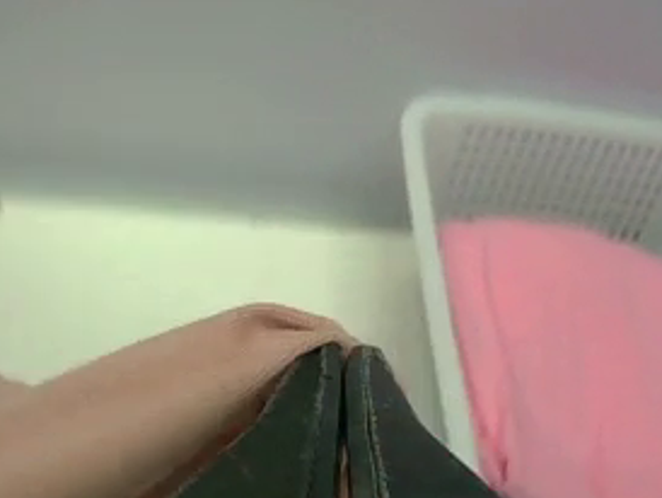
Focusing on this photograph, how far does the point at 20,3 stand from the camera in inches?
21.34

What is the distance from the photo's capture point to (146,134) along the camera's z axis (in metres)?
0.63

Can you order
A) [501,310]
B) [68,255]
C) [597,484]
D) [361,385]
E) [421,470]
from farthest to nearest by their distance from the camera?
1. [68,255]
2. [501,310]
3. [597,484]
4. [361,385]
5. [421,470]

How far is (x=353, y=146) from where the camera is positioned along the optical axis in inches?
25.60

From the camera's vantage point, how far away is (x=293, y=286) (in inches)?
24.79

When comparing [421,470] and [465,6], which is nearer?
[421,470]

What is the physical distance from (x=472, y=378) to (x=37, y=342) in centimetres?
25.5

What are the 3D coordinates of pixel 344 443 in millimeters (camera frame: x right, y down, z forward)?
(2, 22, 107)

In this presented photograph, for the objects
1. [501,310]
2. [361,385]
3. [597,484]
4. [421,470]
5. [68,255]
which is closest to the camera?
[421,470]

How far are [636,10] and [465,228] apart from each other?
170 mm

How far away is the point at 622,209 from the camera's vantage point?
694 mm

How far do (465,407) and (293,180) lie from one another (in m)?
0.25

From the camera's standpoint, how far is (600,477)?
0.51 meters

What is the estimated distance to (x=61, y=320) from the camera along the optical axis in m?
0.58

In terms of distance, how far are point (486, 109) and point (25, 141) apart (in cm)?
30.1

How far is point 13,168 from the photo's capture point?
2.085 feet

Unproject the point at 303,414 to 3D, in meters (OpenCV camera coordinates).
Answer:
(-0.003, 0.020, 0.113)

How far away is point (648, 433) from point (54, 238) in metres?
0.38

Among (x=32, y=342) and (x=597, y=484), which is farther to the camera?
(x=32, y=342)

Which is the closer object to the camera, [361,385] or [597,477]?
[361,385]

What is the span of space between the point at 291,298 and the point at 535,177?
191 millimetres

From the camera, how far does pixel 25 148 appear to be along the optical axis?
0.63 metres

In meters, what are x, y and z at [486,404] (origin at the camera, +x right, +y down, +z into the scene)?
(0.082, 0.082, 0.497)
